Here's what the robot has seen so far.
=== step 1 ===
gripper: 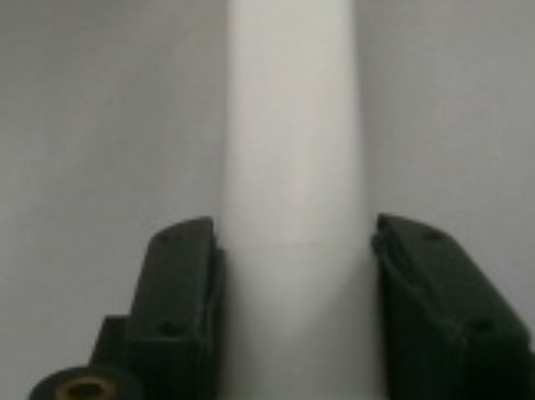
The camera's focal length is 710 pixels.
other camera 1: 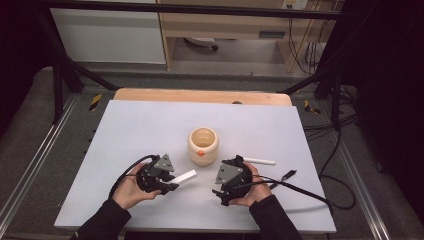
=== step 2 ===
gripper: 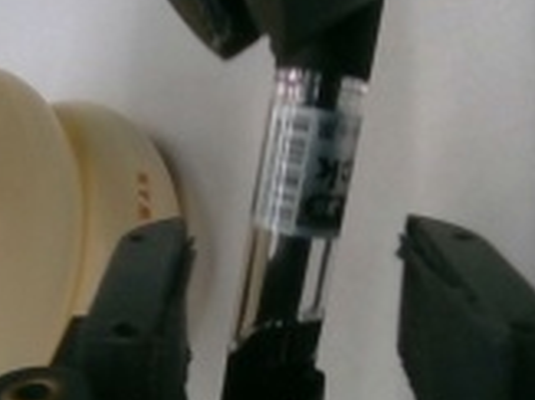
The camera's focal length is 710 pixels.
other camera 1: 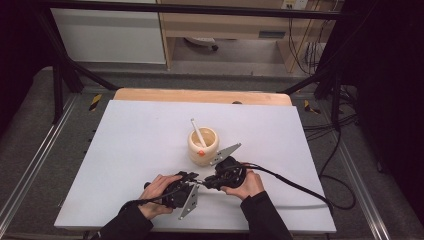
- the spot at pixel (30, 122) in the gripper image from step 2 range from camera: 6.6 inches
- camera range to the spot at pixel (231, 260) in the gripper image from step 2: 7.2 inches
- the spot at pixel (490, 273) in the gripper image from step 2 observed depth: 3.3 inches
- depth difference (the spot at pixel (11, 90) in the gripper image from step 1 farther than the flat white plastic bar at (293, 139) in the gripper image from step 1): 3.1 inches
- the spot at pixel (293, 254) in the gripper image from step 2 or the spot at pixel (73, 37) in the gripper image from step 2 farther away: The spot at pixel (73, 37) in the gripper image from step 2
